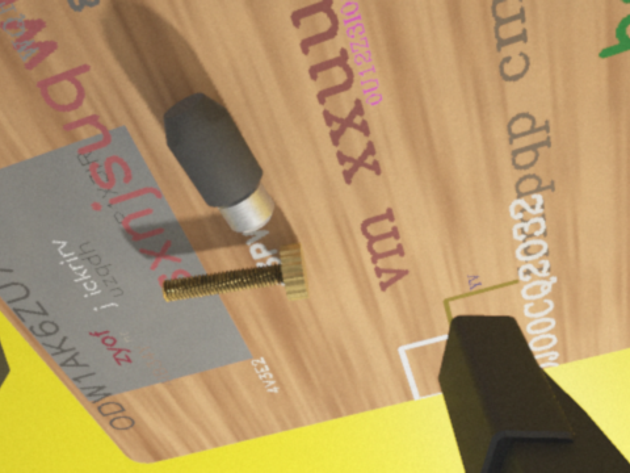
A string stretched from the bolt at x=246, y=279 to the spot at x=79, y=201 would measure 6 centimetres.
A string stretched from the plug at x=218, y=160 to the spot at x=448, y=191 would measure 8 centimetres.
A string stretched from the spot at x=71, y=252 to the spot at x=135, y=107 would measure 6 centimetres.
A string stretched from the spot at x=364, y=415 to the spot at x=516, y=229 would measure 11 centimetres.
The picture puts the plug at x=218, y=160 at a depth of 15 centimetres.
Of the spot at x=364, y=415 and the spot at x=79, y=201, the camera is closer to the spot at x=79, y=201.
